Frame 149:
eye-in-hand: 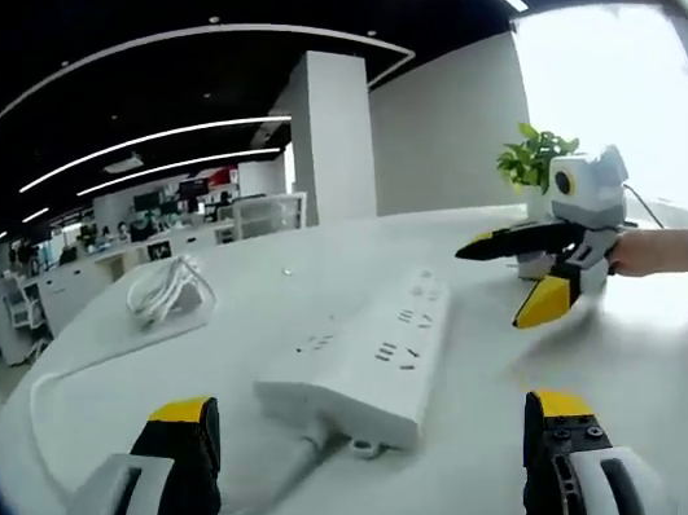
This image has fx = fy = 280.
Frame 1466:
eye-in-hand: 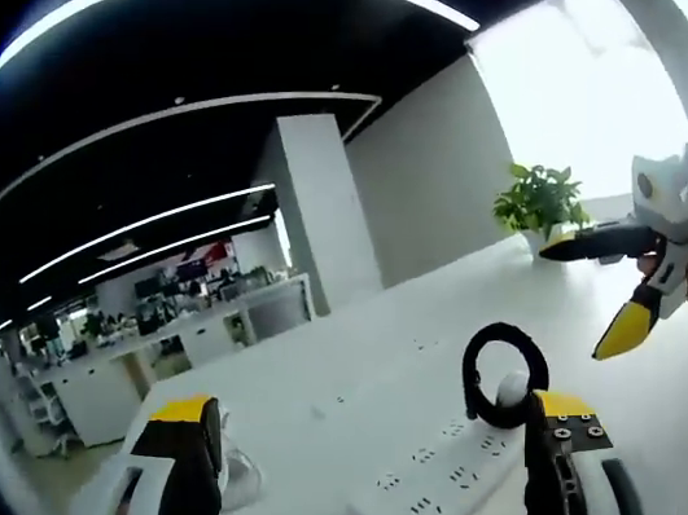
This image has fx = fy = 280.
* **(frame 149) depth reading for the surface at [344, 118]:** 266.7 centimetres
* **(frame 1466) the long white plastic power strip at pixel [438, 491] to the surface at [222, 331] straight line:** 223.0 centimetres
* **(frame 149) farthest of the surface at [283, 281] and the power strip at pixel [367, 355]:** the surface at [283, 281]
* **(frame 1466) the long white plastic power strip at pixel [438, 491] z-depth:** 15.4 centimetres
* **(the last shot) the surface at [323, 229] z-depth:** 283.4 centimetres
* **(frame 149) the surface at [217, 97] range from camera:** 317.4 centimetres
